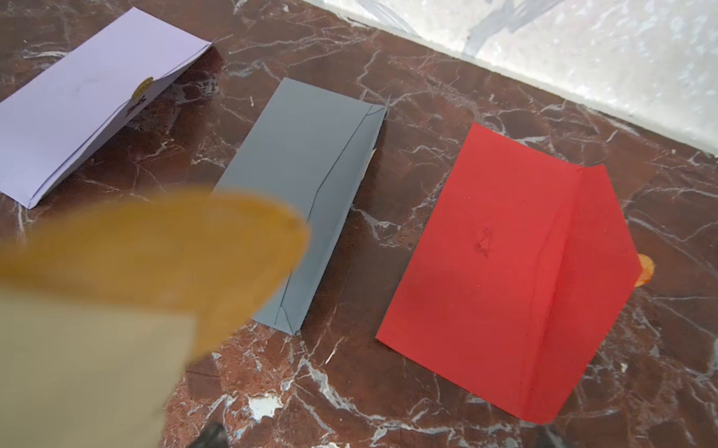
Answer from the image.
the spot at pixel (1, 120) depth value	13 inches
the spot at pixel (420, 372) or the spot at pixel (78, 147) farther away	the spot at pixel (78, 147)
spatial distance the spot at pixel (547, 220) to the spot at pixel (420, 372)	7 inches
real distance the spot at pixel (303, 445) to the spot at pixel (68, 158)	12 inches
